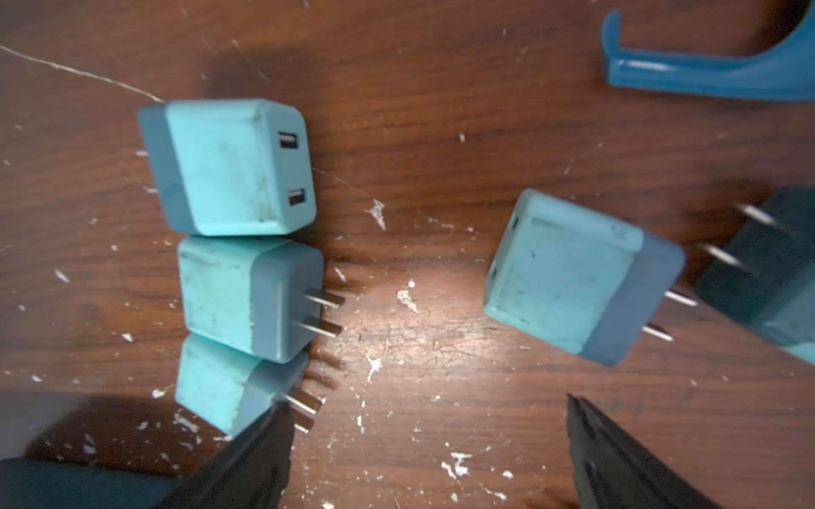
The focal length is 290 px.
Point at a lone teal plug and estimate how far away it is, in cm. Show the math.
Pixel: (569, 269)
Edges: (554, 346), (607, 216)
Span in pixels = √((607 - 554)² + (346 - 216)²) = 140 px
True span ≈ 4.1 cm
Distance from the camera = focal length × true span / span in pixels = 290 × 4.1 / 140 = 8.5 cm
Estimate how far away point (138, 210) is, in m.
0.134
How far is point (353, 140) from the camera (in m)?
0.109
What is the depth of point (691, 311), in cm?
10.8
